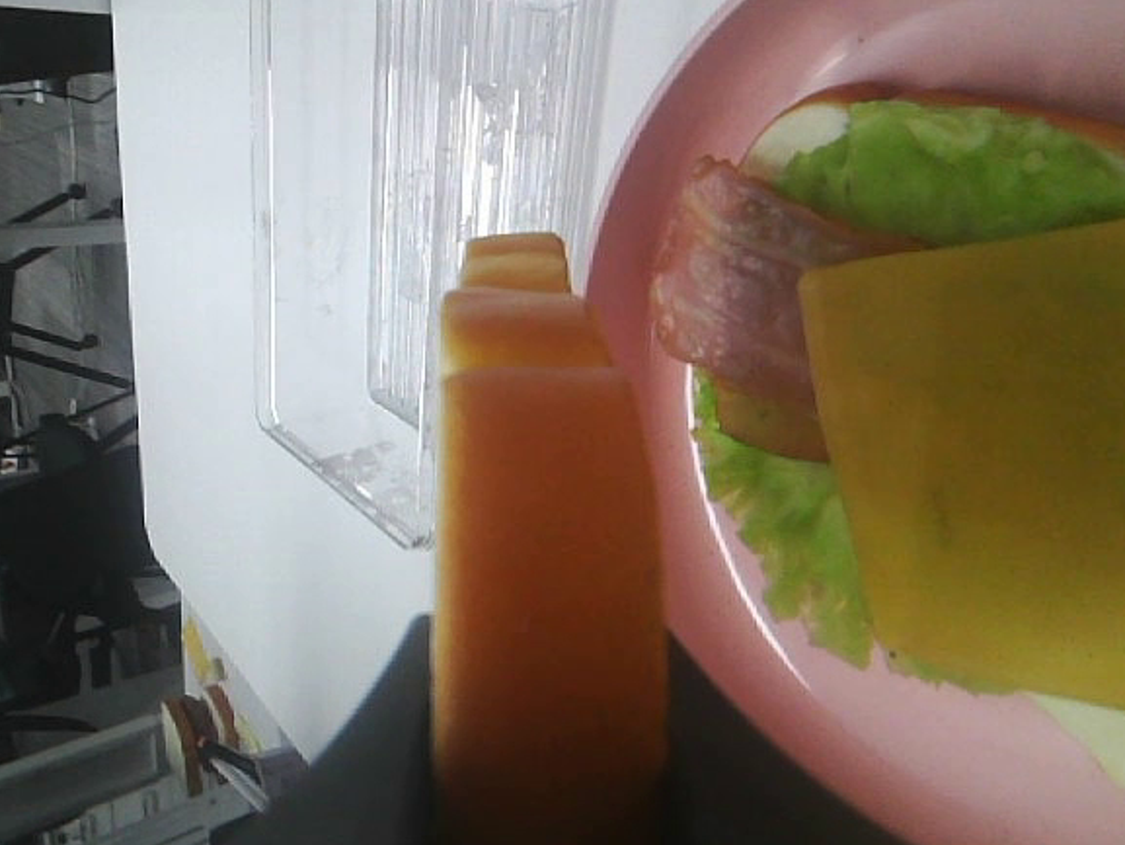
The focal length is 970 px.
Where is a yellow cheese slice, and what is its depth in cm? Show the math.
Pixel: (975, 367)
Endpoints: (969, 246), (969, 678)
Size in pixels = 678 - 246 = 432 px
True size ~ 8.3 cm
Depth = focal length * true size / size in pixels = 970 * 8.3 / 432 = 18.6 cm
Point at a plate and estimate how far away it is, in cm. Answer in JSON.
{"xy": [975, 777], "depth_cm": 21.9}
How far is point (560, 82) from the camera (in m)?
0.303
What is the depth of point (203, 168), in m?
0.536
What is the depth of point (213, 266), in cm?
54.8
